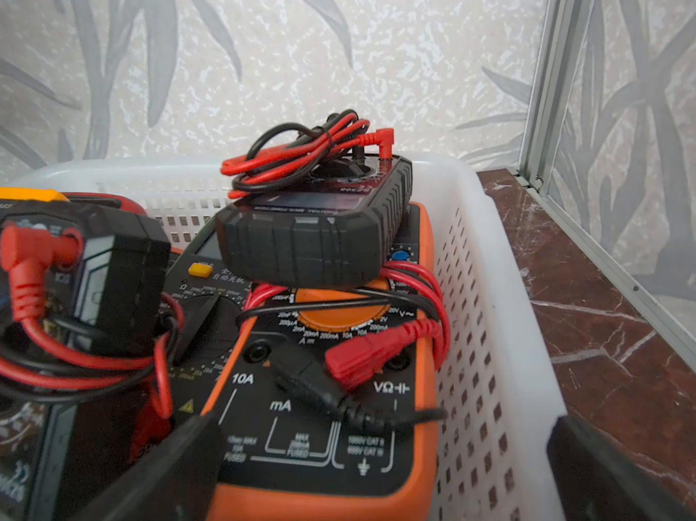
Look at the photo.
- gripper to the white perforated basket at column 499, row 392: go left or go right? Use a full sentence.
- From the hand's current position, the white perforated basket at column 499, row 392 is to the right.
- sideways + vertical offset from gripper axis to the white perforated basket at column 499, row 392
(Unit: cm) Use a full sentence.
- To center the white perforated basket at column 499, row 392 on the tool axis, the gripper moves 4.3 centimetres right and 2.1 centimetres down.
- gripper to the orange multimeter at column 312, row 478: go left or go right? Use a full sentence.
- From the hand's current position, the orange multimeter at column 312, row 478 is to the left.
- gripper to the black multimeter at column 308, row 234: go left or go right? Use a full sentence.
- From the hand's current position, the black multimeter at column 308, row 234 is to the left.
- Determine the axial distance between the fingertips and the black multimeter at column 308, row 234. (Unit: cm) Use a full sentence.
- Depth-wise, along the approach, the black multimeter at column 308, row 234 lies in front of the fingers by 4.1 centimetres.
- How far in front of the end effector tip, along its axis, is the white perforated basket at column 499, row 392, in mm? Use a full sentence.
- In the gripper's forward direction, the gap from the tips to the white perforated basket at column 499, row 392 measures 30 millimetres.
